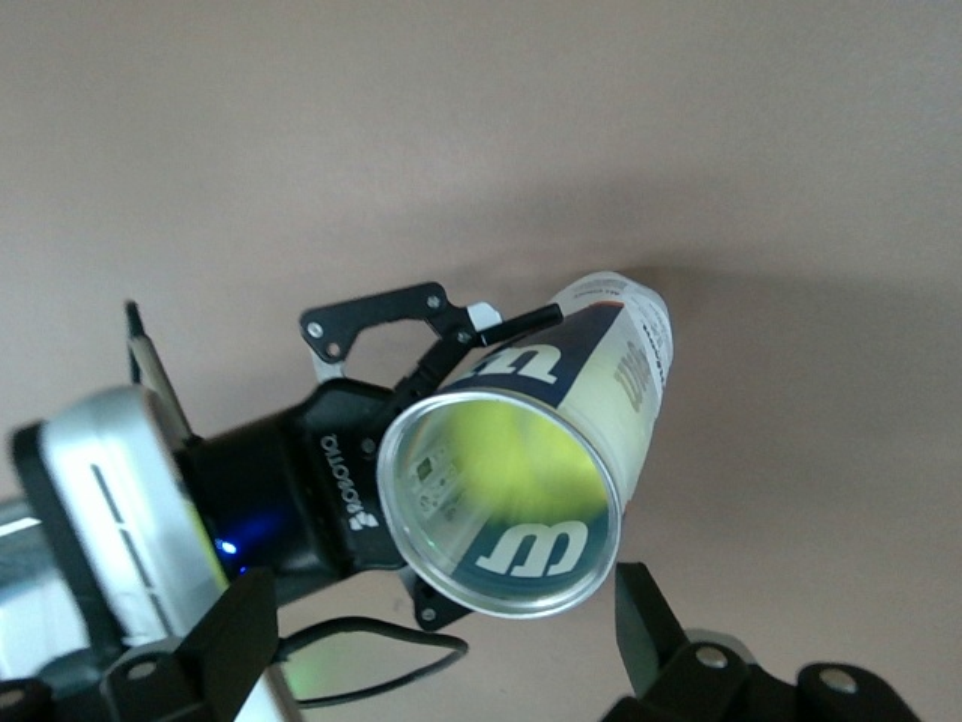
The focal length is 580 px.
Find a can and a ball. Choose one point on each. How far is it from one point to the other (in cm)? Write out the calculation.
Can: at (595, 391), depth ≈ 20.2 cm
Ball: at (511, 453), depth ≈ 24.5 cm
Difference across the image ≈ 3.9 cm
Depth difference = 24.5 - 20.2 = 4.3 cm
Total distance = √(difference across the image² + depth difference²) = √(3.9² + 4.3²) = 5.8 cm
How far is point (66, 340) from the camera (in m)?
0.563
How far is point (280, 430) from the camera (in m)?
0.237
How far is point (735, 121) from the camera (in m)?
0.293
